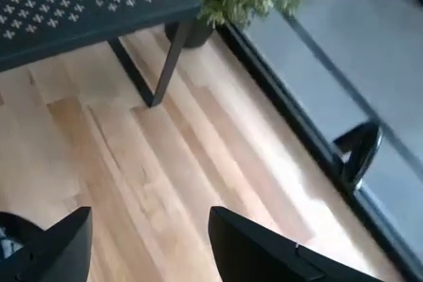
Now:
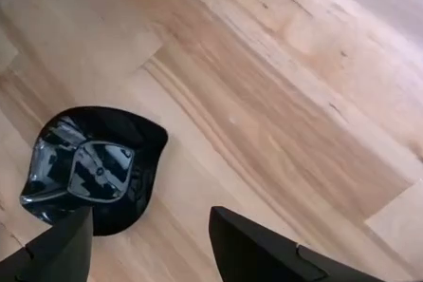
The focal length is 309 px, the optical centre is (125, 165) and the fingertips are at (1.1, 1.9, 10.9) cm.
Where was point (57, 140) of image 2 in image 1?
out of view
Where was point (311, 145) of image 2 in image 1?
out of view
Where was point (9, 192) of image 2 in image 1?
out of view
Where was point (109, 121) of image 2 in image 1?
[25, 231]
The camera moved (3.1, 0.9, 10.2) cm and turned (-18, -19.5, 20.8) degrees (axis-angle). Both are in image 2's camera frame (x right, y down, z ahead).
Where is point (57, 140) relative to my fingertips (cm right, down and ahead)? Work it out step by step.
In image 1: out of view, so can't triangulate
Depth by eye ≈ 20.2 cm
Right of the camera = (x - centre x) × depth / focal length = (57 - 125) × 20.2 / 309 = -4.4 cm
Down from the camera = (y - centre y) × depth / focal length = (140 - 165) × 20.2 / 309 = -1.6 cm
Offset = (right, down, depth) - fingertips = (-4.4, -1.6, 20.2) - (1.1, 1.9, 10.9) = (-5.5, -3.5, 9.3) cm
If I closed now, would that point be between the fingertips? no
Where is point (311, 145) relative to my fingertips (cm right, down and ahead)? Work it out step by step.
In image 1: out of view, so can't triangulate
Depth by eye ≈ 18.9 cm
Right of the camera = (x - centre x) × depth / focal length = (311 - 125) × 18.9 / 309 = 11.4 cm
Down from the camera = (y - centre y) × depth / focal length = (145 - 165) × 18.9 / 309 = -1.2 cm
Offset = (right, down, depth) - fingertips = (11.4, -1.2, 18.9) - (1.1, 1.9, 10.9) = (10.3, -3.1, 8.0) cm
If I closed now, would that point be between the fingertips? no
